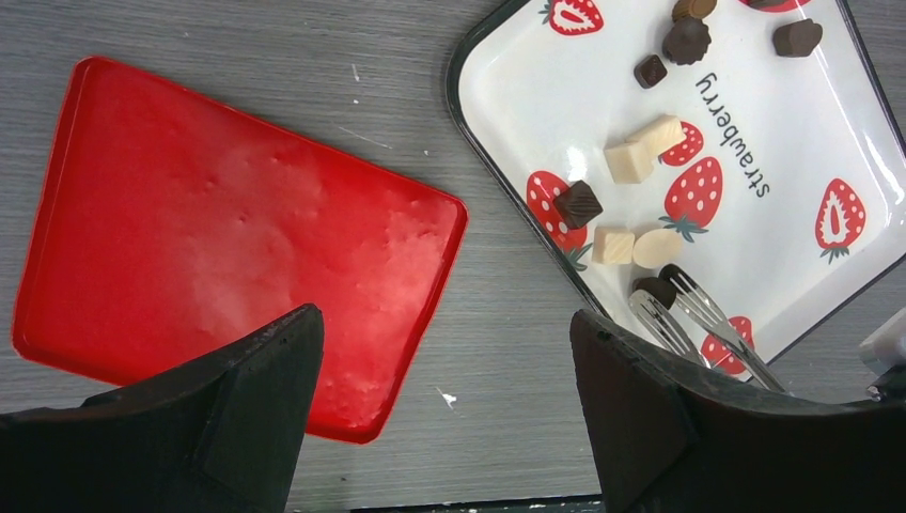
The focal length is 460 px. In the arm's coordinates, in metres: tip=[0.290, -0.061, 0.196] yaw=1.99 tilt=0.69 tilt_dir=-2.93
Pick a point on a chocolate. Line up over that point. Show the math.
Chocolate: at (577, 205)
Spot straight below the gripper: (405, 234)
Error right in the picture ≈ 0.118 m
Error up in the picture ≈ 0.020 m
Picture right, in the arm's axes = (cos(yaw), sin(yaw)) = (cos(1.99), sin(1.99)) = (-0.407, 0.913)
Picture up, in the arm's axes = (-sin(yaw), cos(yaw)) = (-0.913, -0.407)
Move = error right × picture right + error up × picture up = 0.118 × (-0.407, 0.913) + 0.020 × (-0.913, -0.407) = (-0.066, 0.100) m
Goal = tip + move = (0.290, -0.061) + (-0.066, 0.100) = (0.224, 0.039) m
Distance to move = √((-0.066)² + 0.100²) = 0.120 m
Lined up before moving (within 0.02 m)? 0.120 ≥ 0.02, so no
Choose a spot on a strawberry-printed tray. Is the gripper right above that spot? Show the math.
Strawberry-printed tray: at (778, 187)
Spot straight below the gripper: (405, 234)
Error right in the picture ≈ 0.292 m
Error up in the picture ≈ 0.031 m
Picture right, in the arm's axes = (cos(yaw), sin(yaw)) = (cos(1.99), sin(1.99)) = (-0.407, 0.913)
Picture up, in the arm's axes = (-sin(yaw), cos(yaw)) = (-0.913, -0.407)
Move = error right × picture right + error up × picture up = 0.292 × (-0.407, 0.913) + 0.031 × (-0.913, -0.407) = (-0.147, 0.254) m
Goal = tip + move = (0.290, -0.061) + (-0.147, 0.254) = (0.143, 0.193) m
Distance to move = √((-0.147)² + 0.254²) = 0.293 m
Lined up (within 0.02 m)? 0.293 ≥ 0.02, so no
